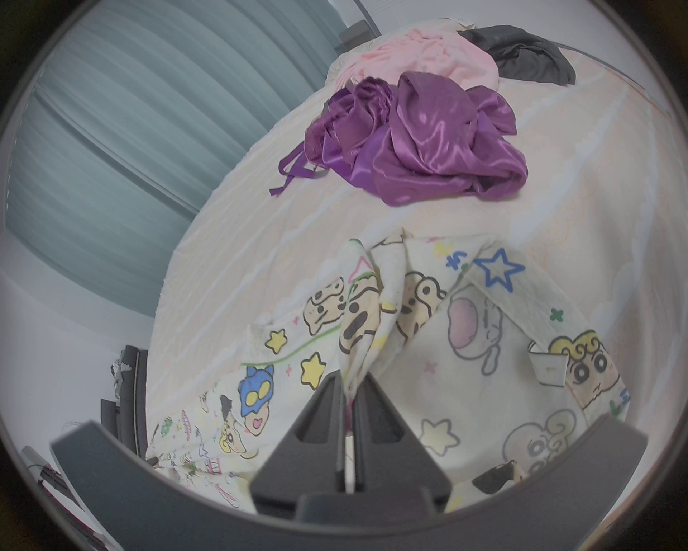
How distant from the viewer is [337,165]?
21.6 cm

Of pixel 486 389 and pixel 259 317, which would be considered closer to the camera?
pixel 486 389

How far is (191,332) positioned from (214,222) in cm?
36.8

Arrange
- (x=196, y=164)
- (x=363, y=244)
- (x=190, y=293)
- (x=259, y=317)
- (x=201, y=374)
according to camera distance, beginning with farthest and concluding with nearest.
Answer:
(x=196, y=164) → (x=190, y=293) → (x=201, y=374) → (x=259, y=317) → (x=363, y=244)

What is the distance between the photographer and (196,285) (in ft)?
1.186

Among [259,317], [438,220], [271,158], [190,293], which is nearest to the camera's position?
[438,220]

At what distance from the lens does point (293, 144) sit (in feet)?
1.257

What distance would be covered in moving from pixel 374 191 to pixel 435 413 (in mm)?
168

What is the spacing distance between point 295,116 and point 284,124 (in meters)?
0.068

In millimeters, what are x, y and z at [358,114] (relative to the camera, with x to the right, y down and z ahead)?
(14, -152, 141)

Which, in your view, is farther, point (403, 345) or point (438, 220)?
point (438, 220)

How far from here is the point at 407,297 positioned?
108mm

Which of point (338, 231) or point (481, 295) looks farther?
point (338, 231)

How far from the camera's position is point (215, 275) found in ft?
0.991

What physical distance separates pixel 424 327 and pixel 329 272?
0.083 m

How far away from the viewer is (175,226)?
1148 mm

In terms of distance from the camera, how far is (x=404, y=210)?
14.3 cm

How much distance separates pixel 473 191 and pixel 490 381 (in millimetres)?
124

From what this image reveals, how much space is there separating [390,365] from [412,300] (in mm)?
41

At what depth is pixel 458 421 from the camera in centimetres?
7.1

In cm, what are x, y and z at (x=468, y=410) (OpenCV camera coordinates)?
(6.4, 6.9, 7.1)

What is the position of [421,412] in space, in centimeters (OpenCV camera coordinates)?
(4.3, 7.5, 8.4)

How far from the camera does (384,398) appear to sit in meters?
0.065
